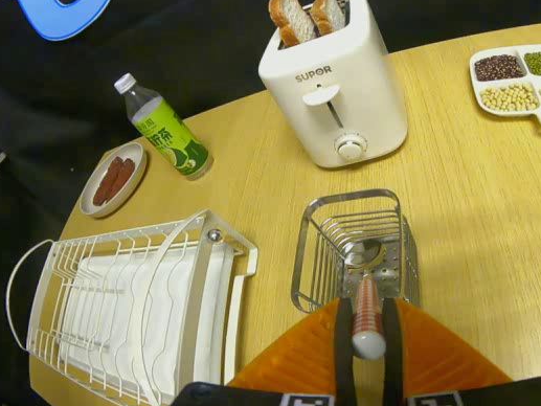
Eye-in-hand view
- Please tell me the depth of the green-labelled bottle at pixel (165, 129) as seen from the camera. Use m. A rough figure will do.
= 0.49
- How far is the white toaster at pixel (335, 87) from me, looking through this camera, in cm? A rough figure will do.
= 30
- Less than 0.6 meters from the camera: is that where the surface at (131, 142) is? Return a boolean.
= False
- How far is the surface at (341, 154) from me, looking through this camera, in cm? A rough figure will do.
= 37
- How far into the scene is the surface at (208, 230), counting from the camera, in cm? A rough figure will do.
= 34
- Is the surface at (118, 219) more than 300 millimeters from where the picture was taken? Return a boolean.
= True
